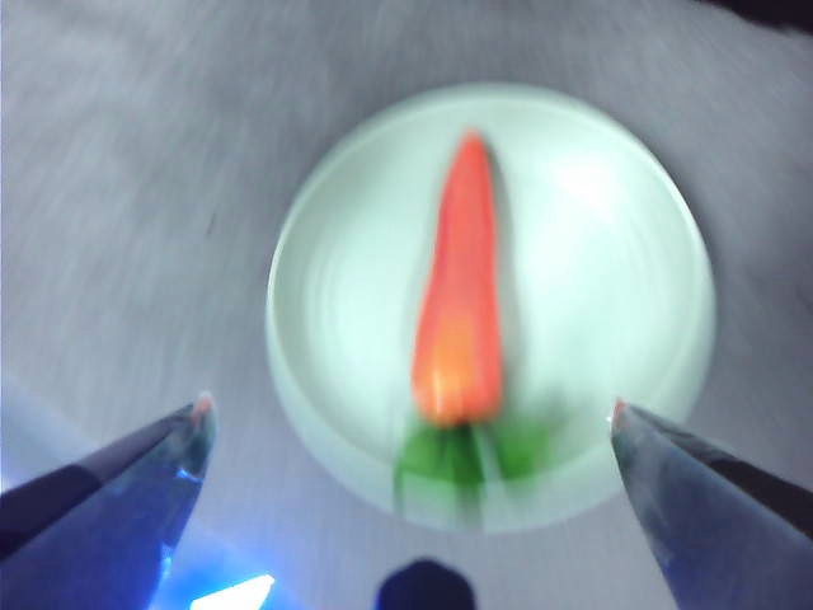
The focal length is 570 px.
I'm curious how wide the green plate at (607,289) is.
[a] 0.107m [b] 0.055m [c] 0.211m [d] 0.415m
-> [c]
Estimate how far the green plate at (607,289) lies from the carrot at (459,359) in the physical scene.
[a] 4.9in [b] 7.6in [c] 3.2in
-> [c]
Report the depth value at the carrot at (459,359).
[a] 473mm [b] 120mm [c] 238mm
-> [c]
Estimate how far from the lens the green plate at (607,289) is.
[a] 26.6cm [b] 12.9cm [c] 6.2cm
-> [a]
